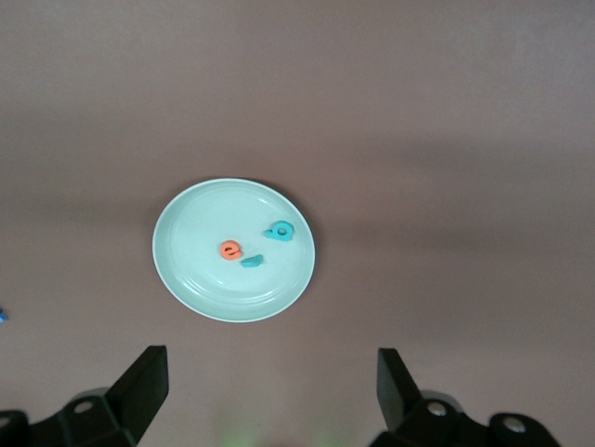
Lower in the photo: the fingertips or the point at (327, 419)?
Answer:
the point at (327, 419)
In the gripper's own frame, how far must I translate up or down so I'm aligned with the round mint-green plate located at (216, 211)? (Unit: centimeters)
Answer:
up: 4.3 cm
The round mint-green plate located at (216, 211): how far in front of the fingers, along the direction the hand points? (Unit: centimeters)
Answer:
about 28.6 cm
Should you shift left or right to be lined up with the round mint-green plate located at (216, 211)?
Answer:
left
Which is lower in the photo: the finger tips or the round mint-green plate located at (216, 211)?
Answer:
the finger tips
